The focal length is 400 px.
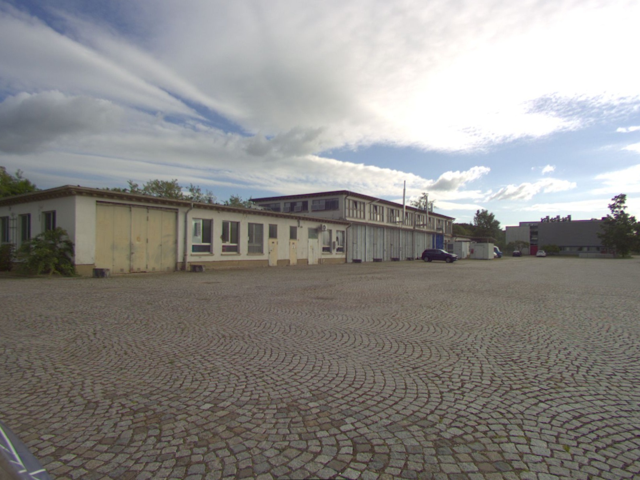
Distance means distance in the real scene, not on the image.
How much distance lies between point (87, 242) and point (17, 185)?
5295cm

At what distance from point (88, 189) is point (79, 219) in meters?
1.47

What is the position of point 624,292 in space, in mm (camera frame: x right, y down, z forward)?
(11062, 1843, 14464)

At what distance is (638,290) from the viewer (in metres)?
15.4

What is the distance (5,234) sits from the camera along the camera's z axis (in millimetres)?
24970

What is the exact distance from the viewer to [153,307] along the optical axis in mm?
9503

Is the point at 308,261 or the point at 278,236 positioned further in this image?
the point at 308,261

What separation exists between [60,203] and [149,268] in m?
5.42

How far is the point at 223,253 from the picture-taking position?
2736 cm

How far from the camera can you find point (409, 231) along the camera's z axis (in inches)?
2238

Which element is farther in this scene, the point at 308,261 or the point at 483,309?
the point at 308,261

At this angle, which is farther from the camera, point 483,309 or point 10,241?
point 10,241

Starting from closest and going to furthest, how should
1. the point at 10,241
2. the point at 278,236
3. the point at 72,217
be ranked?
the point at 72,217, the point at 10,241, the point at 278,236

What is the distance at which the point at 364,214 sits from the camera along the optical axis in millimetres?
45320

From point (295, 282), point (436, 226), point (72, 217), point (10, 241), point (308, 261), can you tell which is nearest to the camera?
point (295, 282)

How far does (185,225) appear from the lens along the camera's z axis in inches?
966

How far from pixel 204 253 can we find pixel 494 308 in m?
20.4

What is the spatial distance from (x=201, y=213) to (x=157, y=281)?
870cm

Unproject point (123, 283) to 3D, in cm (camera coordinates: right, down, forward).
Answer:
(-808, 172, 1642)

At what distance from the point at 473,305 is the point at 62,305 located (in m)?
10.2

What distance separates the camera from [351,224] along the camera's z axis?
40699 millimetres

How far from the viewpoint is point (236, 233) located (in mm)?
28916

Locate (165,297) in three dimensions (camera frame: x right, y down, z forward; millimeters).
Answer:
(-4464, 1608, 11563)
